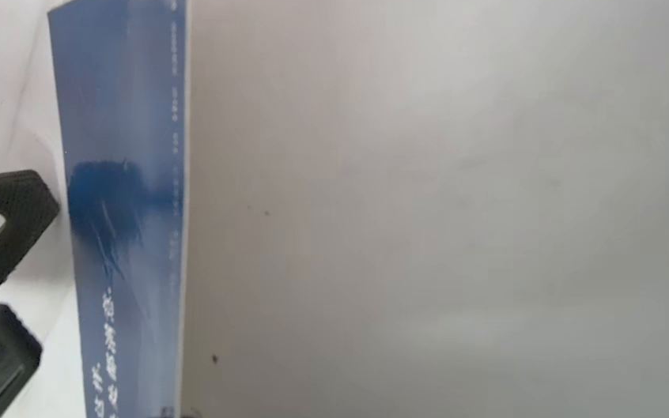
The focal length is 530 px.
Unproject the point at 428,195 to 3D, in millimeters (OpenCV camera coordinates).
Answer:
(12, -2, 86)

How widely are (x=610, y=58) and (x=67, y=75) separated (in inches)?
4.30

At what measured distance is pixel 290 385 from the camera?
10.6 cm

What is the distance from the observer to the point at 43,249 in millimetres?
145

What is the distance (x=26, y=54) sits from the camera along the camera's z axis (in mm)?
135

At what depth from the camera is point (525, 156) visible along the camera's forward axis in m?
0.079

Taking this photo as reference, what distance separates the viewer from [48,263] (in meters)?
0.145

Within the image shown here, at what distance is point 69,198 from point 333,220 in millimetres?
77

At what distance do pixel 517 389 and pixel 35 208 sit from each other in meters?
0.114

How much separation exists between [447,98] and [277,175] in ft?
0.104

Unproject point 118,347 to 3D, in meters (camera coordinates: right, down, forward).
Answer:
(-0.051, 0.031, 0.122)

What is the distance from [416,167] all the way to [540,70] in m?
0.020

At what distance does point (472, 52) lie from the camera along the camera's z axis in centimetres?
7.9

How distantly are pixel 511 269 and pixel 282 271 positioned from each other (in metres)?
0.037

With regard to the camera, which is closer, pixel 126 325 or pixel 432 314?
pixel 432 314

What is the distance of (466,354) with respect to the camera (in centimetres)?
8.9

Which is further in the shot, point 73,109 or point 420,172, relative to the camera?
point 73,109

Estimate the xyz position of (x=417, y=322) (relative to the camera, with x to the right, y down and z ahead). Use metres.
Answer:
(0.011, 0.016, 0.091)

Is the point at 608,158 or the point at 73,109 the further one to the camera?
the point at 73,109

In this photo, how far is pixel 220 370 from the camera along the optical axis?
115mm

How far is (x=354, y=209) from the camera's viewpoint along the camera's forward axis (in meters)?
0.092
